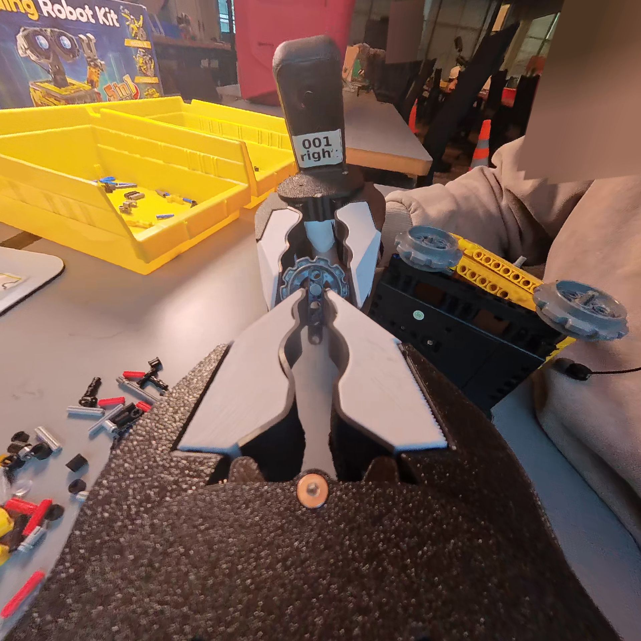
Q1. Which is farther away in this picture, the point at (539, 0) or the point at (522, 463)?
A1. the point at (539, 0)

Q2. Tell me how far into the scene the point at (386, 293) sits, measured from the camera. Give it in inches.
A2. approximately 7.3 inches

Q3. Which lies at the greater depth: the point at (86, 481) or the point at (428, 137)?
A3. the point at (428, 137)

Q4. At what distance from the camera does the point at (591, 522) appear (inches)?
A4. approximately 7.0 inches

Q5. Measure the point at (428, 137) to the point at (29, 354), straight line. Give it in inches.
A5. approximately 58.9 inches

Q6. How much distance separates the camera from the point at (29, 354) (inches)?
A6. approximately 8.6 inches

